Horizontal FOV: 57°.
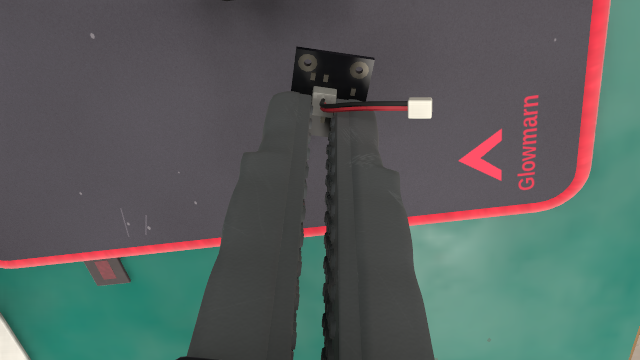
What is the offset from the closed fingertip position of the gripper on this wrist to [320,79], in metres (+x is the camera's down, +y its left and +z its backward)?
(-0.011, 0.000, 0.007)

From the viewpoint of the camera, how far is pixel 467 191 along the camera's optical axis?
224mm

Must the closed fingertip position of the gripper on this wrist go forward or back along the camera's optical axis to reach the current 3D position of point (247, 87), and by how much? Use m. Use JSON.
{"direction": "forward", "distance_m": 0.034}

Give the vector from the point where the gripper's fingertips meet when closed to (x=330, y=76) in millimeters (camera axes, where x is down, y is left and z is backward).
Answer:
(-12, -3, 7)

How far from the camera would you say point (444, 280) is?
0.258m

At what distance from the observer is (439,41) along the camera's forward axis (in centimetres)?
18.9

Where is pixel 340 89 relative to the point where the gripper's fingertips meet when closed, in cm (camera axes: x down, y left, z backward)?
(-0.9, -0.6, 0.5)

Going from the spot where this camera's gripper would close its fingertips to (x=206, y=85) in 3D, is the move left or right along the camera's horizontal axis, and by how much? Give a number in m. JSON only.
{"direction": "left", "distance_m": 0.039}

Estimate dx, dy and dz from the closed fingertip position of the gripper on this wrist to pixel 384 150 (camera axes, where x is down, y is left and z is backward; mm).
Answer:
(5, -23, -47)

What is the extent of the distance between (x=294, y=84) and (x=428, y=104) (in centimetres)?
4.1

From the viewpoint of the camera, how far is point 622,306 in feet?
0.865

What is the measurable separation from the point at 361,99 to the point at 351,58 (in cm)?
1.3

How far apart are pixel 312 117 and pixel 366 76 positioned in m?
0.020

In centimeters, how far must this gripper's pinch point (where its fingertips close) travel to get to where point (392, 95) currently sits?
4.3

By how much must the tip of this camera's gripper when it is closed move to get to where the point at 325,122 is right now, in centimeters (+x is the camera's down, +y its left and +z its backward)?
(0.0, -0.2, -0.1)

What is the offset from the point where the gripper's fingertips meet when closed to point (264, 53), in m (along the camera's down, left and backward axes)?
(-0.025, 0.018, -0.026)

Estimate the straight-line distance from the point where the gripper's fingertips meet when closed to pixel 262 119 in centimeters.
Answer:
4.6

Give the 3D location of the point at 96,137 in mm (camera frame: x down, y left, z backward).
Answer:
(-16, 82, -216)

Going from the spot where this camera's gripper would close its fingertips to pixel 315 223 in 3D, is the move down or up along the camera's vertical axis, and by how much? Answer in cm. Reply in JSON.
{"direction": "down", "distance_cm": 3.4}

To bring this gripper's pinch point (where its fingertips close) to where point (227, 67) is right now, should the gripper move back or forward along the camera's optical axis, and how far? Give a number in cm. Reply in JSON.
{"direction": "forward", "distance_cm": 2.9}
